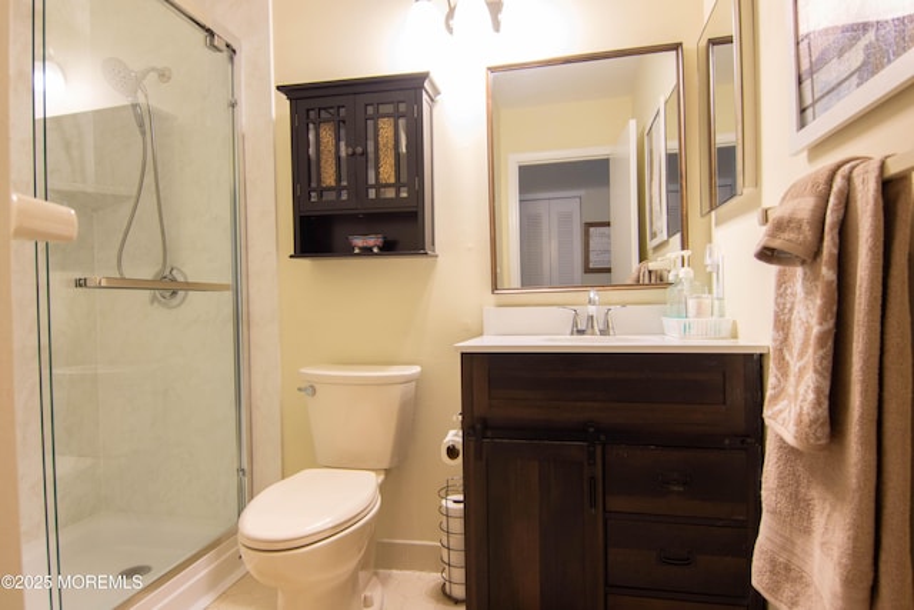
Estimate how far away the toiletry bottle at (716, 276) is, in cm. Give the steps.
Edge pixels: (713, 243), (716, 318)
Real span ≈ 23.3 cm
Span in pixels = sqrt((716 - 713)^2 + (318 - 243)^2) = 75 px
Focal length ≈ 510 px
Depth = focal length * real span / span in pixels = 510 * 23.3 / 75 = 158.4 cm
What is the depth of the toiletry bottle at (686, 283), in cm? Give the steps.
Edge pixels: (688, 250), (688, 319)
Real span ≈ 22.1 cm
Span in pixels = 319 - 250 = 69 px
Depth = focal length * real span / span in pixels = 510 * 22.1 / 69 = 163.3 cm
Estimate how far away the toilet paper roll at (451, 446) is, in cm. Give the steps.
Edge pixels: (451, 429), (451, 464)
Real span ≈ 11.4 cm
Span in pixels = 464 - 429 = 35 px
Depth = focal length * real span / span in pixels = 510 * 11.4 / 35 = 166.1 cm
